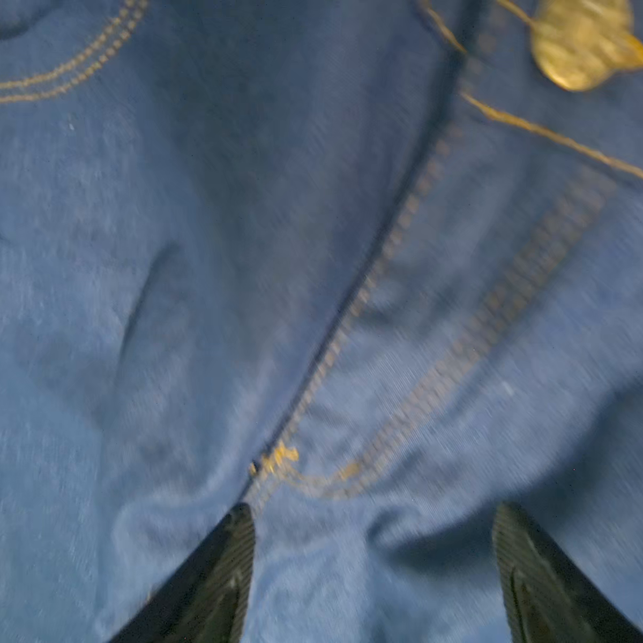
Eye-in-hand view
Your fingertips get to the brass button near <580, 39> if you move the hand 5.4 cm right, 10.6 cm up and 4.9 cm forward.
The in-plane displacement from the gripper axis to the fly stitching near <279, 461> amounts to 4.1 cm left and 4.5 cm down.
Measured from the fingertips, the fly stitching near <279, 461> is 8.8 cm away.
